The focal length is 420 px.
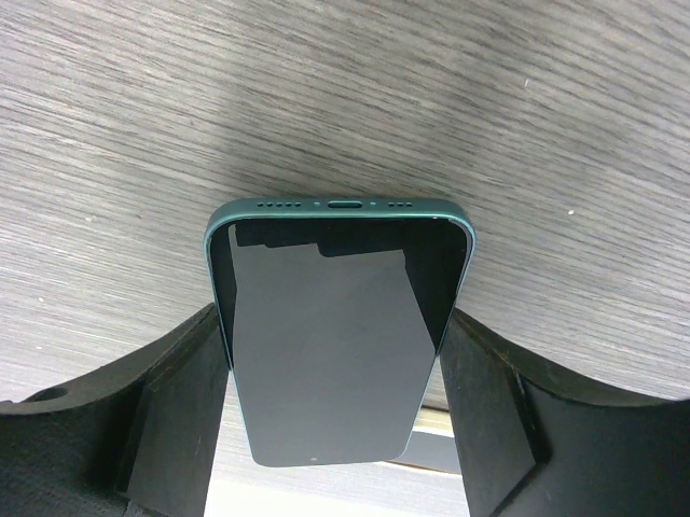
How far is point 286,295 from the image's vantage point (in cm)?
12.1

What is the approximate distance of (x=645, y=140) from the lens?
9.2 cm

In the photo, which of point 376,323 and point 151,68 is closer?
point 151,68

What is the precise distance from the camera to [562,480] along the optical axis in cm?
6.8

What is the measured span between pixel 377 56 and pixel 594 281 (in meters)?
0.097

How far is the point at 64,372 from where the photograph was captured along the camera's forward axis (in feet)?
0.778

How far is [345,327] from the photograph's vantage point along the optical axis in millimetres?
132

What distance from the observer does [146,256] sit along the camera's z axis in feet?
0.468

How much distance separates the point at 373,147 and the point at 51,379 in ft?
0.834

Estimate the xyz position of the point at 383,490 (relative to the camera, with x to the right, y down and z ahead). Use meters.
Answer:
(0.034, 0.212, 0.387)

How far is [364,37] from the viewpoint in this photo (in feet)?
0.265

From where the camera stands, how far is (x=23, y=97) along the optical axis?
0.098 m

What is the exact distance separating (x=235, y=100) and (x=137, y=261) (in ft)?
0.258

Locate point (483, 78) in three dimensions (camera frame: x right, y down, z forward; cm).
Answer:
(2.8, -3.7, 8.5)

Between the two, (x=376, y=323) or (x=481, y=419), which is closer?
(x=481, y=419)

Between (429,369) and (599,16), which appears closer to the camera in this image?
(599,16)

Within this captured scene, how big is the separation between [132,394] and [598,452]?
0.243 ft

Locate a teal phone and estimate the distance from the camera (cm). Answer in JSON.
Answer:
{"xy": [329, 333], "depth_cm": 13.3}
